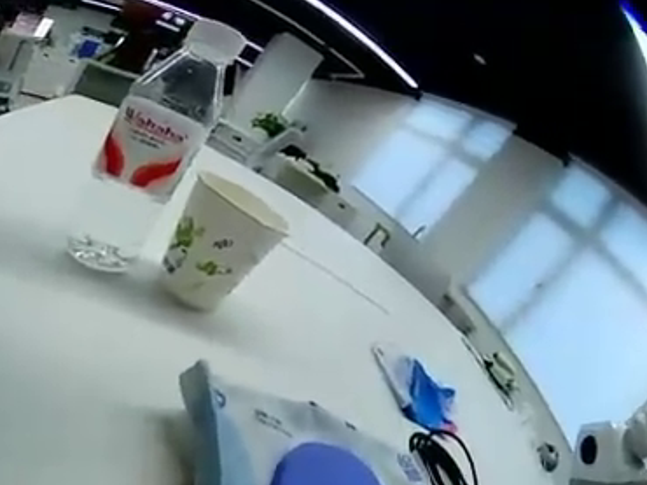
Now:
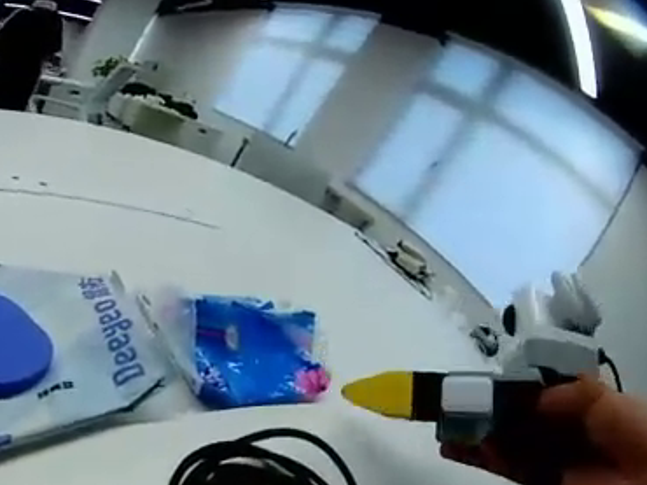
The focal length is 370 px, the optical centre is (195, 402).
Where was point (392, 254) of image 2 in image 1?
[488, 364]
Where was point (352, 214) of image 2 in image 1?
[460, 318]
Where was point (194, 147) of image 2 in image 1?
[335, 221]
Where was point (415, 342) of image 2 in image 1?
[496, 434]
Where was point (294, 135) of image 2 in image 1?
[422, 230]
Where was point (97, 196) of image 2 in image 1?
[332, 272]
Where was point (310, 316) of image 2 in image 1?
[454, 390]
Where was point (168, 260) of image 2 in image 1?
[381, 334]
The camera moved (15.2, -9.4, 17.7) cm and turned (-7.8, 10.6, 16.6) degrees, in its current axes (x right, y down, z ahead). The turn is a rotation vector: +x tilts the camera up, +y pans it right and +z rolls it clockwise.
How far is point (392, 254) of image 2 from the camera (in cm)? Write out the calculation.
Same point in image 1: (488, 364)
Lens distortion: too large to triangulate
Depth by eye ≈ 130.3 cm
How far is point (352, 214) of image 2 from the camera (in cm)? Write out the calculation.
Same point in image 1: (460, 318)
Lens distortion: too large to triangulate
Depth by eye ≈ 213.3 cm
